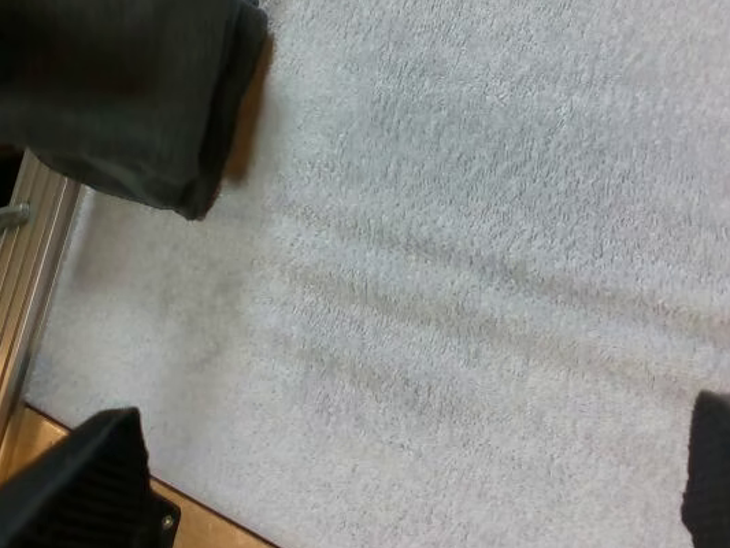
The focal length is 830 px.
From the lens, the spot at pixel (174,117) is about 46.2 centimeters away.
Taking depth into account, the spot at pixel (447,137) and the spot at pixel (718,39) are 13.7 centimeters apart.
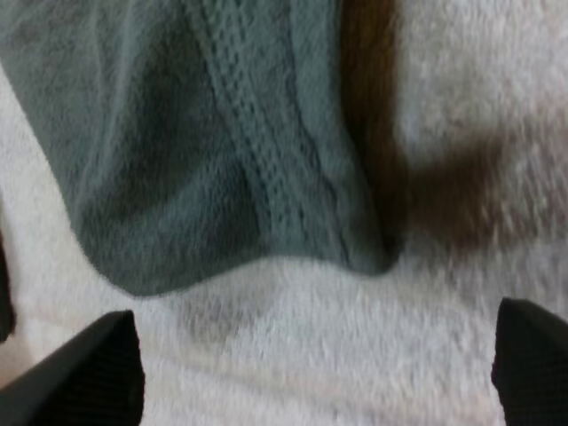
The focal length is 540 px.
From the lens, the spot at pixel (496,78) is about 15.5 centimeters away.
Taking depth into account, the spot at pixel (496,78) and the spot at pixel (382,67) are 3.7 centimeters apart.
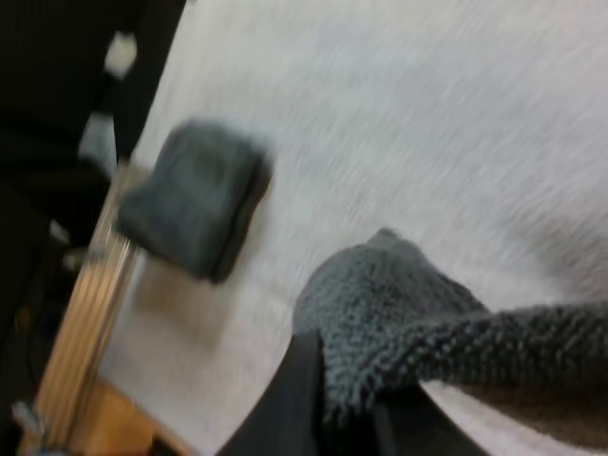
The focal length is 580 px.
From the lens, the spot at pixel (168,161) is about 62.5 centimeters away.
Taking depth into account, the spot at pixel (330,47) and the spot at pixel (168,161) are 20.8 centimeters apart.
